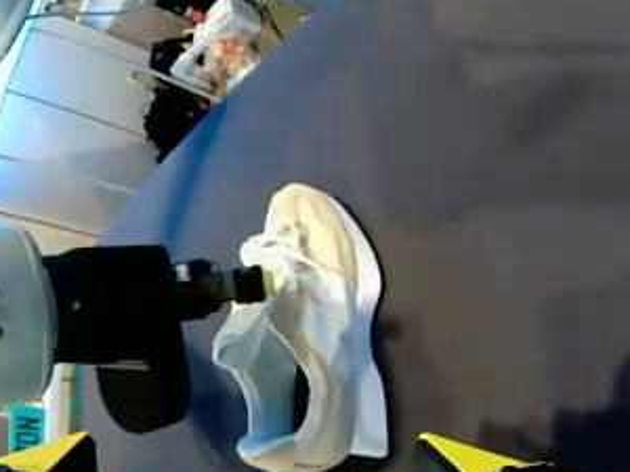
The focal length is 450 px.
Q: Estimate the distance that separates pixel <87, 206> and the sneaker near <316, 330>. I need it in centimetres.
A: approximately 234.5 centimeters
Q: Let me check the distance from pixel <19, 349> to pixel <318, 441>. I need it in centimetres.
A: approximately 23.1 centimeters
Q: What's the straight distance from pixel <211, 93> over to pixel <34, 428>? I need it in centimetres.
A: approximately 204.3 centimeters
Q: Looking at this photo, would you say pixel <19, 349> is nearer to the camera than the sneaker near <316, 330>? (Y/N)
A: Y
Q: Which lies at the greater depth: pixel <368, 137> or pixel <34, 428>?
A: pixel <34, 428>
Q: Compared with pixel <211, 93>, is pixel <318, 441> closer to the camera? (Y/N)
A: Y
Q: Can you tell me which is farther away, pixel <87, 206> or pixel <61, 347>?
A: pixel <87, 206>
